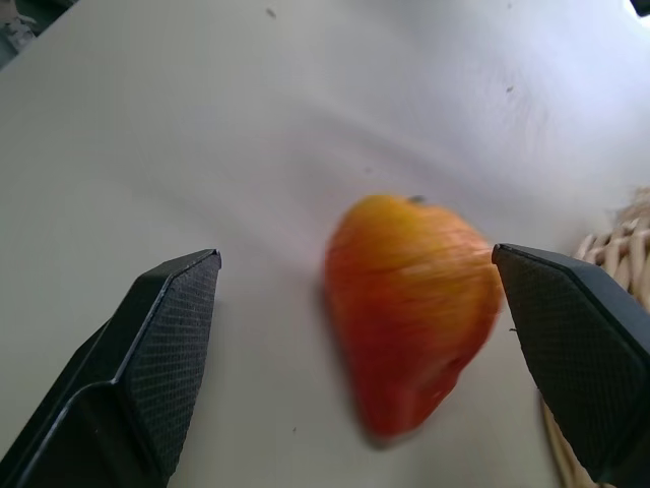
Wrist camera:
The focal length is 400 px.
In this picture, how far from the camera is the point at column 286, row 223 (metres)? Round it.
0.14
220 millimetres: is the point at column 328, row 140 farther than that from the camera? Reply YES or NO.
NO
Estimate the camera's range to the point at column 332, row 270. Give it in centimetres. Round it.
11
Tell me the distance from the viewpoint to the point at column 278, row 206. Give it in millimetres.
137
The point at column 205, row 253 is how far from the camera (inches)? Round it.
4
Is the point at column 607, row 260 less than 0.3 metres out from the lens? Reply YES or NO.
YES
